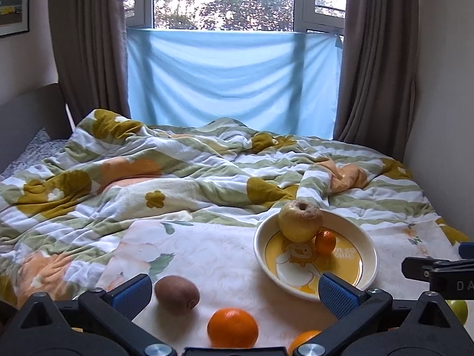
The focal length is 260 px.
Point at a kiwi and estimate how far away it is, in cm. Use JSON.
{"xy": [176, 295], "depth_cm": 30.1}
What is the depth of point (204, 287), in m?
0.355
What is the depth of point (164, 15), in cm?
116.3
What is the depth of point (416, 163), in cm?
112.7
